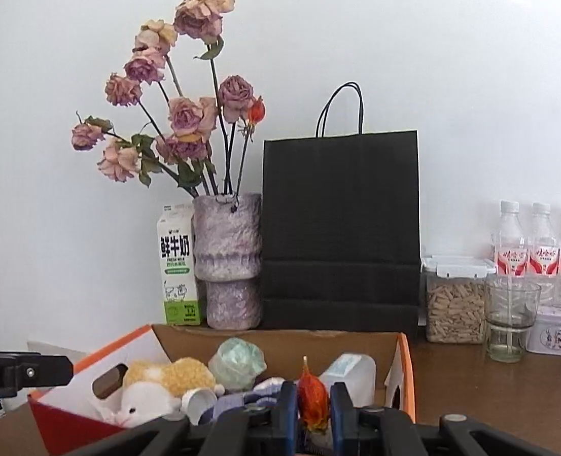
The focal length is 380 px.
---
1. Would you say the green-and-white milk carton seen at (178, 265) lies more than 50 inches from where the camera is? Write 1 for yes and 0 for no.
0
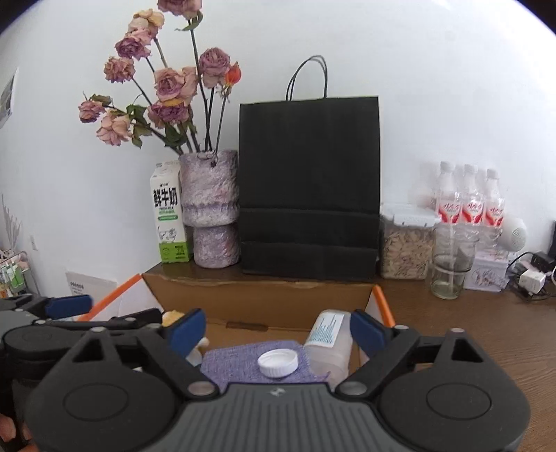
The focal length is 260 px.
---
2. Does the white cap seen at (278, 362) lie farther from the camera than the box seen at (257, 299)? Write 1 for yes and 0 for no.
0
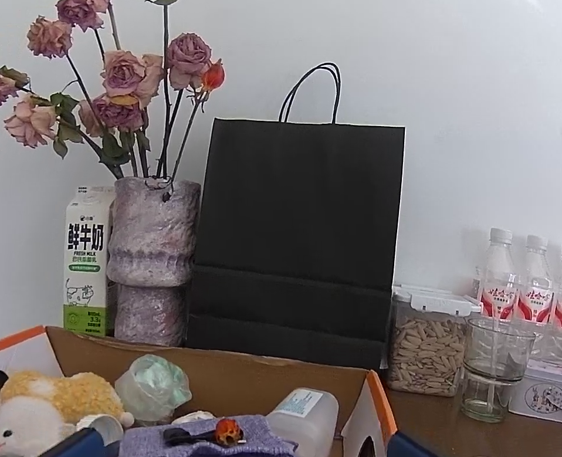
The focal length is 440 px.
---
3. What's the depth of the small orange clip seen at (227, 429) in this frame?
8 inches
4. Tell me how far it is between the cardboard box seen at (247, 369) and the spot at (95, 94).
23 inches
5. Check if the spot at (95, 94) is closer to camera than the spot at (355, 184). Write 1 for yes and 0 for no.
0
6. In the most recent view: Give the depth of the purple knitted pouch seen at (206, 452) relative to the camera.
7 inches
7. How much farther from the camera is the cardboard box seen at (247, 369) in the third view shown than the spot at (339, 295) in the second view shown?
3 inches
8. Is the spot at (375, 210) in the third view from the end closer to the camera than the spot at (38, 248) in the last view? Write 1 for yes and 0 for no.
1
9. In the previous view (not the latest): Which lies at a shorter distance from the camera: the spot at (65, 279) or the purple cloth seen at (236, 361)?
the purple cloth seen at (236, 361)
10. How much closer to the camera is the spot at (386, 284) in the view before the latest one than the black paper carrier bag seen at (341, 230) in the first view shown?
6 inches
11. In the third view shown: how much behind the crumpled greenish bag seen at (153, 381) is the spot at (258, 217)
9 inches
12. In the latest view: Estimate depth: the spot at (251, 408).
14 inches
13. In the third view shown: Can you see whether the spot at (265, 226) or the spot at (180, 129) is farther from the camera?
the spot at (180, 129)
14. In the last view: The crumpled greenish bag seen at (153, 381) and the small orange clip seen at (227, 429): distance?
6 inches
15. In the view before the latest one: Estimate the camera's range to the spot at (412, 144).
18 inches
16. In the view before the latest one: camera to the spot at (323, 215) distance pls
17 inches
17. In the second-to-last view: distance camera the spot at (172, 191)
21 inches
